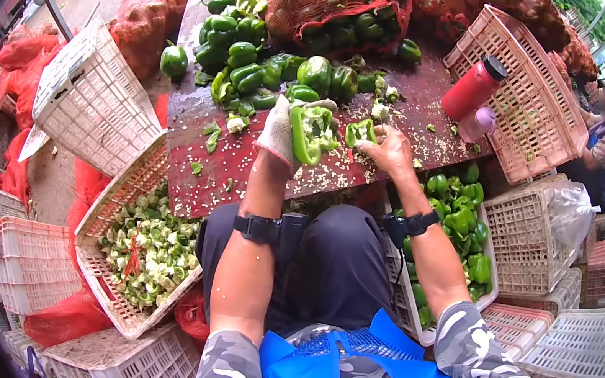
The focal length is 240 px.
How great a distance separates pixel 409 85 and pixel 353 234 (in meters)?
0.48

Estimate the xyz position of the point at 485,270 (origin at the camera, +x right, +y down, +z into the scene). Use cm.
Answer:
(53.8, 25.5, 51.6)

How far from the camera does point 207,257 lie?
372mm

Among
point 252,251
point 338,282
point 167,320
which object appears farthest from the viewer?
point 167,320

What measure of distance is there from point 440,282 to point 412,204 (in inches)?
5.91

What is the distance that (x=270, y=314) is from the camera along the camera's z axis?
0.42 meters

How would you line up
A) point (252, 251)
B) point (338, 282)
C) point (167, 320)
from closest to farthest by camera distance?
1. point (252, 251)
2. point (338, 282)
3. point (167, 320)

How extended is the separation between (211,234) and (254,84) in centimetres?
33.8

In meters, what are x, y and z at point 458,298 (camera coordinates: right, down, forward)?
(0.256, 0.191, 0.301)

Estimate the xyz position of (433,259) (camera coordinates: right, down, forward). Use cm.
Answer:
(22.0, 12.3, 34.3)

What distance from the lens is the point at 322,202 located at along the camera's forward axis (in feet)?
2.70

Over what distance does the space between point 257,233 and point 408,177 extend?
10.58 inches

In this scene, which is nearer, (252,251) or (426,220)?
(252,251)

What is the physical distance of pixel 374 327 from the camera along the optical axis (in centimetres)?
34.2

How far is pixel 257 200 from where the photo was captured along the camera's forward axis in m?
0.33

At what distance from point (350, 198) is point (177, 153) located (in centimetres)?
57.5

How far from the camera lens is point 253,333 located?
0.29 metres

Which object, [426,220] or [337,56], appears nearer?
[426,220]

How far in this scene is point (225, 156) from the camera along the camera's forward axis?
0.49 metres

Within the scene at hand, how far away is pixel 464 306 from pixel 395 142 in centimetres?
31.8

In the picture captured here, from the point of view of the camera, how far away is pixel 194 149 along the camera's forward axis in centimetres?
48.5

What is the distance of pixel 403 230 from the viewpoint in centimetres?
40.5

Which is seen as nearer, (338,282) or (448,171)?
(338,282)
